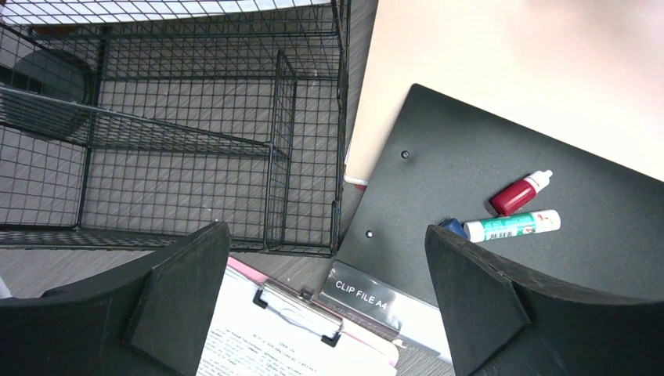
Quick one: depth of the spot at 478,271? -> approx. 9.6 centimeters
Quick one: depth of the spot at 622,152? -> approx. 32.7 centimeters
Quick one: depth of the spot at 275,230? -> approx. 36.0 centimeters
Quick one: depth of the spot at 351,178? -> approx. 35.7 centimeters
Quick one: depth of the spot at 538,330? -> approx. 6.9 centimeters
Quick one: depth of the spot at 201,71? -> approx. 39.0 centimeters
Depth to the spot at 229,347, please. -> approx. 35.0 centimeters
